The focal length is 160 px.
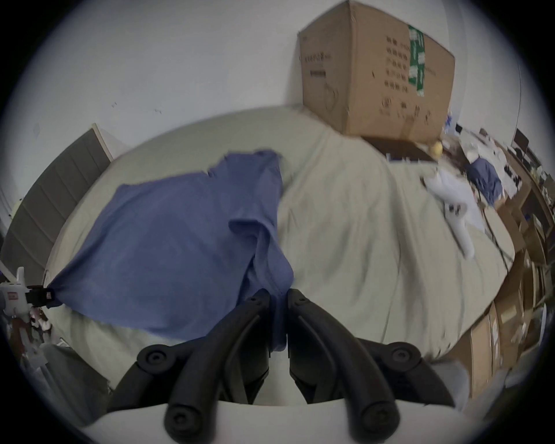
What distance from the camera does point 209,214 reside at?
0.27m

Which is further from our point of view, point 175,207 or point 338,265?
point 175,207

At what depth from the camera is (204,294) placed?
19.0 cm

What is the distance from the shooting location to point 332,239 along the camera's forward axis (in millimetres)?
226

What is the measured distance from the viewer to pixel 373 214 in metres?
0.25

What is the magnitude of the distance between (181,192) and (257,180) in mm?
169

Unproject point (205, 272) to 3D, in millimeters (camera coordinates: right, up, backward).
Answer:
(-100, -70, -210)

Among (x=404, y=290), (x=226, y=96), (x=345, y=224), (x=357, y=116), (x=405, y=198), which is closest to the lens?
(x=404, y=290)

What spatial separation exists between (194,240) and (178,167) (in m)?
0.30

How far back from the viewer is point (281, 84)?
2.506 ft

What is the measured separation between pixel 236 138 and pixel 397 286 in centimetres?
57.6

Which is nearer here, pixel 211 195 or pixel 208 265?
pixel 208 265

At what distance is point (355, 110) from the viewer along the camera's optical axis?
40.1 centimetres

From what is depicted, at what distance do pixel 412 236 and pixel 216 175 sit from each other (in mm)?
396

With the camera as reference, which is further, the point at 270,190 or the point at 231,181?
the point at 231,181

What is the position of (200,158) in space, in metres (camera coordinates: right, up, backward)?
(-0.227, 0.187, -0.428)

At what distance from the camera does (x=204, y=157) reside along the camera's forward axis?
42.8cm

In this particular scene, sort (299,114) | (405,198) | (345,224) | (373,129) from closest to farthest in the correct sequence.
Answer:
(345,224)
(405,198)
(373,129)
(299,114)

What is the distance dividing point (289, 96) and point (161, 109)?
0.83 m

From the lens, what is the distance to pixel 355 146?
0.41 m

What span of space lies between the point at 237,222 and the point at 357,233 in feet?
0.59

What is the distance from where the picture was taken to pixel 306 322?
2.70 inches

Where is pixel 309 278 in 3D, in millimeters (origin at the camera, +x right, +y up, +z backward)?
(39, -69, -193)
